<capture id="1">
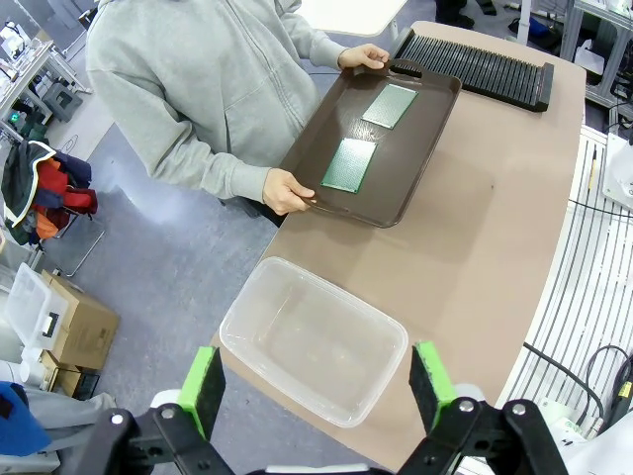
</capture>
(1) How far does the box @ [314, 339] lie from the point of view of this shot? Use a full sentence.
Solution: The camera sees the box @ [314, 339] at a depth of 72.3 cm.
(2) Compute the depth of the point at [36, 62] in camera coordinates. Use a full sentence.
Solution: The estimated depth of the point at [36, 62] from the camera is 254.4 cm.
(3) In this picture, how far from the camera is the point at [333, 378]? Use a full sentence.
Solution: The distance between the lens and the point at [333, 378] is 68.4 cm.
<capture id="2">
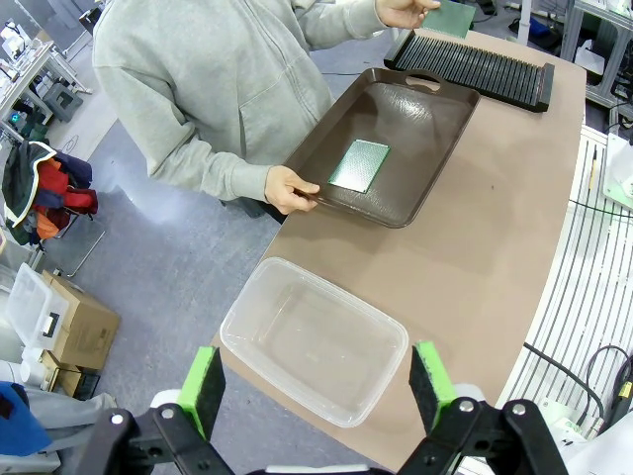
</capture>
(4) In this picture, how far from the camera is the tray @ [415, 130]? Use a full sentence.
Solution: The camera depth at the tray @ [415, 130] is 68.6 cm.
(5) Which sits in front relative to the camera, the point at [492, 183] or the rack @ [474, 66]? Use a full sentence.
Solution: Of the point at [492, 183] and the rack @ [474, 66], the one in front from the camera's view is the point at [492, 183].
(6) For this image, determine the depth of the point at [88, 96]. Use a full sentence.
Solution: From the look of it, the point at [88, 96] is 325.0 cm from the camera.
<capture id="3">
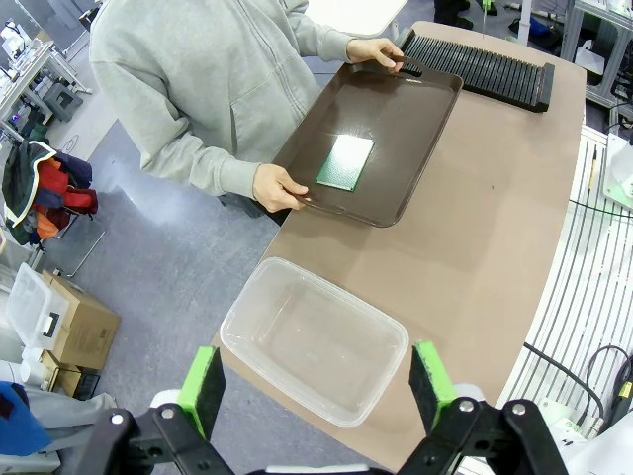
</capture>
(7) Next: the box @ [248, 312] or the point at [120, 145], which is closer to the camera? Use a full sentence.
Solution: Checking the box @ [248, 312] against the point at [120, 145], the one with less depth is the box @ [248, 312].
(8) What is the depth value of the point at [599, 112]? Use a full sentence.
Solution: The camera depth at the point at [599, 112] is 152.7 cm.
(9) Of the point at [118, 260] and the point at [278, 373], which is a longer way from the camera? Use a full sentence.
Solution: Between the point at [118, 260] and the point at [278, 373], the object deeper in the scene is the point at [118, 260].
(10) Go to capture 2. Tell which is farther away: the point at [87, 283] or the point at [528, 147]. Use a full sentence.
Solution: Comparing the point at [528, 147] and the point at [87, 283], the more distant object is the point at [87, 283].
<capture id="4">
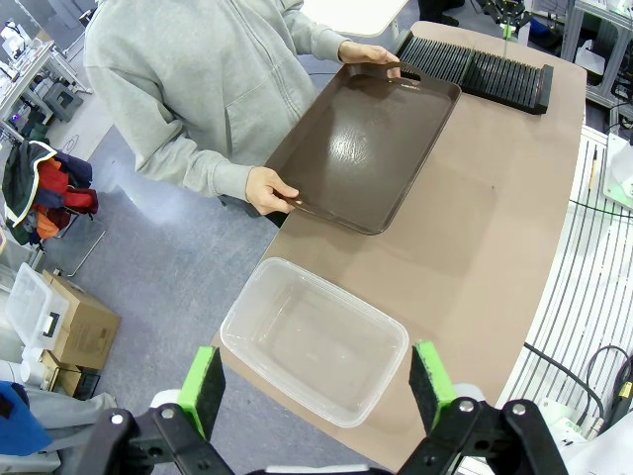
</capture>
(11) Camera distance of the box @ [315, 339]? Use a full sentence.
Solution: Relative to the camera, the box @ [315, 339] sits at a depth of 72.4 cm.
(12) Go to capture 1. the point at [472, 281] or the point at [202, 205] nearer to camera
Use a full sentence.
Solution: Comparing the point at [472, 281] with the point at [202, 205], the nearer to the camera is the point at [472, 281].
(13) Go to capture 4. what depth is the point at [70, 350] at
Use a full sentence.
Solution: The camera sees the point at [70, 350] at a depth of 161.0 cm.
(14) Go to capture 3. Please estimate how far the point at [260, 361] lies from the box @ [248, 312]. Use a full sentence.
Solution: Measured in 3D, the distance from the point at [260, 361] to the box @ [248, 312] is 10.5 cm.
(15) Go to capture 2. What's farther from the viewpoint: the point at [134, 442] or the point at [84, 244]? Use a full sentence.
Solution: From the camera's viewpoint, the farther of the point at [134, 442] and the point at [84, 244] is the point at [84, 244].
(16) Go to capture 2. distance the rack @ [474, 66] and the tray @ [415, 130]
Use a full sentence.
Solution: The tray @ [415, 130] lies at a distance from the rack @ [474, 66] of about 40.1 cm.
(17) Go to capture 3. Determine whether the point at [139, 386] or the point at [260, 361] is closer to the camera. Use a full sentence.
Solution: Between the point at [139, 386] and the point at [260, 361], the one more in the foreground is the point at [260, 361].
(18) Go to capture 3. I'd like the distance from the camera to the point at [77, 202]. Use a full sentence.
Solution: Relative to the camera, the point at [77, 202] sits at a depth of 206.2 cm.
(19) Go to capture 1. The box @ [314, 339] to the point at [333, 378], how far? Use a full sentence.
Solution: A straight line from the box @ [314, 339] to the point at [333, 378] would be 9.1 cm long.
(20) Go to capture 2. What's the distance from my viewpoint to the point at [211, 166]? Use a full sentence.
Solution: From where the picture was taken, the point at [211, 166] is about 69.0 cm away.
